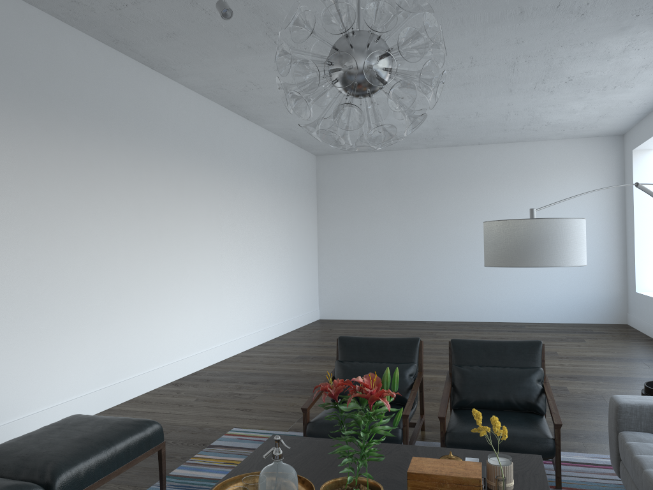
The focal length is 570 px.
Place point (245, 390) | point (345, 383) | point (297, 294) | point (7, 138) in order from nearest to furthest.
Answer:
point (345, 383)
point (7, 138)
point (245, 390)
point (297, 294)

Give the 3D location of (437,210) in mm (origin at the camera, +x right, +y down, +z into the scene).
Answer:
(2059, -647, 10523)

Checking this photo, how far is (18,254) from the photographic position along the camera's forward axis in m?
4.06

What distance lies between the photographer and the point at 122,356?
518 centimetres

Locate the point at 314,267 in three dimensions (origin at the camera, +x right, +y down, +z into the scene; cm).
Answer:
(-23, 43, 1094)

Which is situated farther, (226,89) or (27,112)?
(226,89)

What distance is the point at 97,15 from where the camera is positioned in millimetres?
4432

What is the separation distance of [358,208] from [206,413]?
22.1ft

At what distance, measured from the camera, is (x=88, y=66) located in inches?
190

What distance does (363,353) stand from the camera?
421cm

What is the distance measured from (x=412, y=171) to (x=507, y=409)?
739cm

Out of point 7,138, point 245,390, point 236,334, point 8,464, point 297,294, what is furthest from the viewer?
point 297,294

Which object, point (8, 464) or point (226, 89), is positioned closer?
point (8, 464)

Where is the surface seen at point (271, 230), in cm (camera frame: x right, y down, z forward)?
(-86, -22, 880)

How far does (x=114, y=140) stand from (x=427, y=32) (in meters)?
4.11

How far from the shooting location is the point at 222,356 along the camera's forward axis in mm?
7088

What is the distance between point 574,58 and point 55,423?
18.1 feet

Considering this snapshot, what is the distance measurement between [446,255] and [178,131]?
19.4 feet

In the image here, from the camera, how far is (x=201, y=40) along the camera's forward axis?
4.99 meters

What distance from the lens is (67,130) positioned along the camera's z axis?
15.0ft

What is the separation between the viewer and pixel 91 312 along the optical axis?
4790mm

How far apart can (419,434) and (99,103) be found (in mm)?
3820

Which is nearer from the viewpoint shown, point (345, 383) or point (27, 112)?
point (345, 383)
